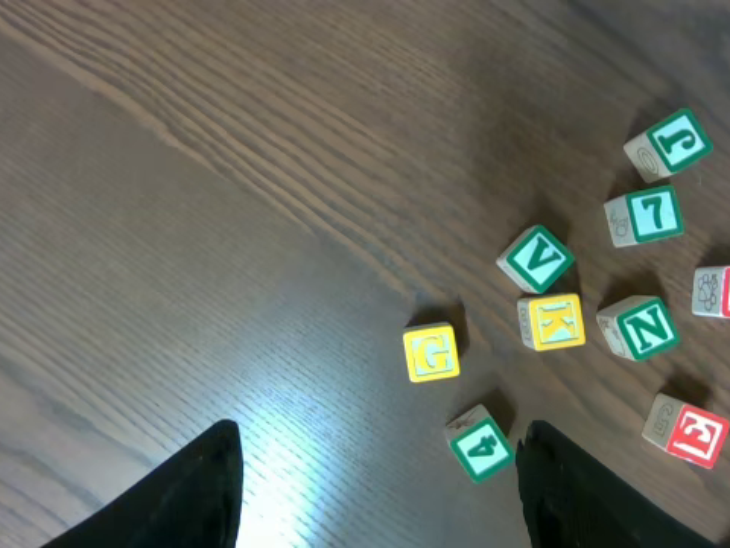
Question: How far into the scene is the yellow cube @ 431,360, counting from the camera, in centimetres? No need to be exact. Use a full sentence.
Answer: The estimated depth of the yellow cube @ 431,360 from the camera is 29 centimetres.

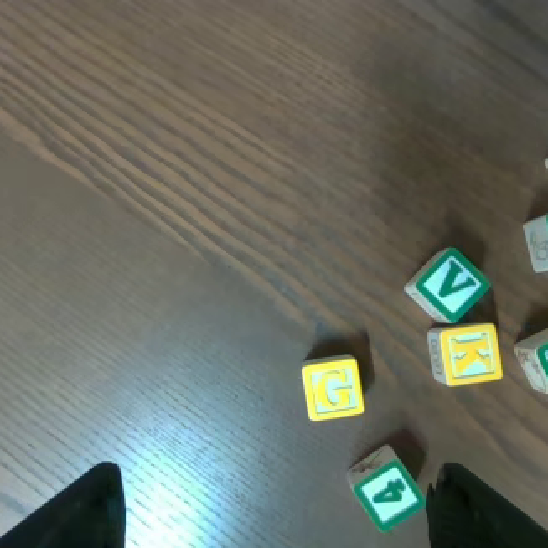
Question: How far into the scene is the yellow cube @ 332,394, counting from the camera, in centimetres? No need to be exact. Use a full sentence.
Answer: The estimated depth of the yellow cube @ 332,394 from the camera is 29 centimetres.

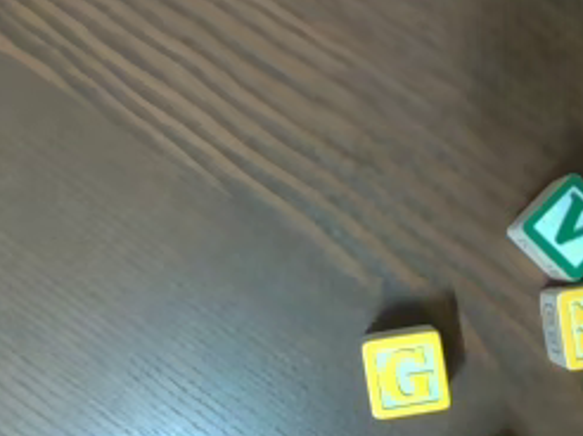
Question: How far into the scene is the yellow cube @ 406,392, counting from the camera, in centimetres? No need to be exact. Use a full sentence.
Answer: The estimated depth of the yellow cube @ 406,392 from the camera is 29 centimetres.

